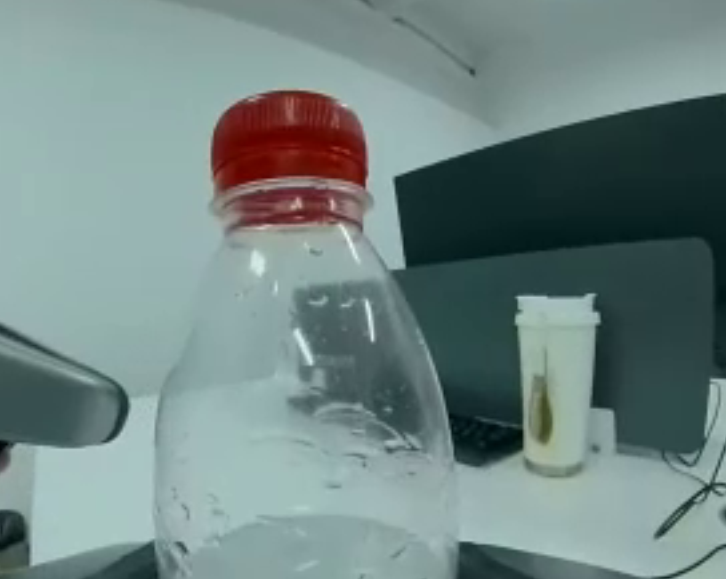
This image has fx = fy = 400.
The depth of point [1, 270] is 3.6 ft.
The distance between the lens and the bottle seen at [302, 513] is 0.2 ft.
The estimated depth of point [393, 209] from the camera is 8.2 ft.
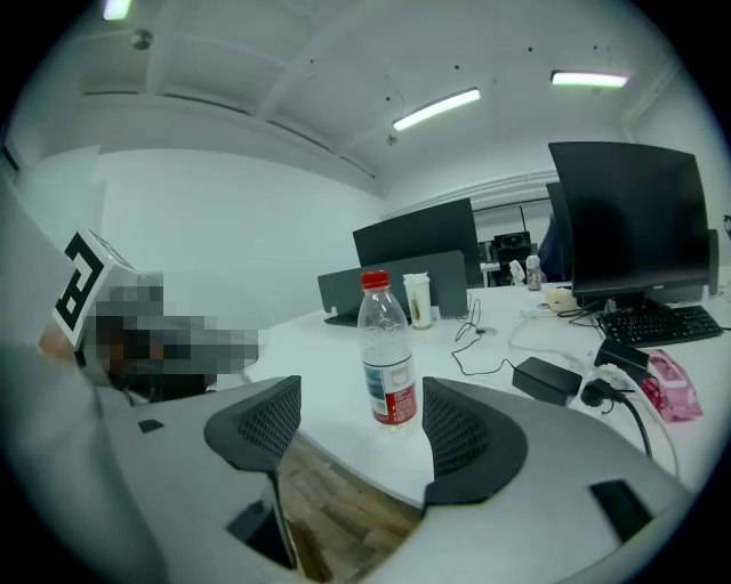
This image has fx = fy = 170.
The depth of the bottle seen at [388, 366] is 0.6 ft.
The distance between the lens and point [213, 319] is 3.8 ft.
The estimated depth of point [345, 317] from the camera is 2.8 ft.
